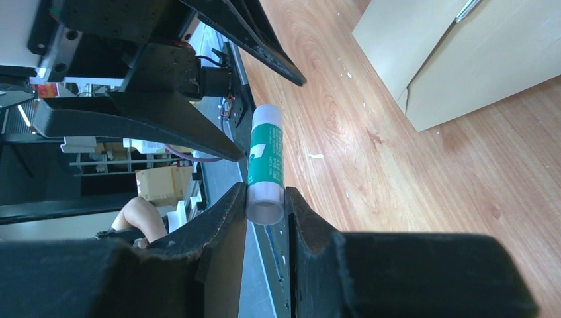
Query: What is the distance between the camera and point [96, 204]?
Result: 4057 millimetres
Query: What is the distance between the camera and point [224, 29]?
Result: 152 millimetres
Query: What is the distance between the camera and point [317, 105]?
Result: 346 millimetres
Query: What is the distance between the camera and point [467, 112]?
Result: 188 millimetres
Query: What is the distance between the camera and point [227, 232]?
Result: 89 millimetres
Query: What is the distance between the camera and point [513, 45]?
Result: 164 millimetres
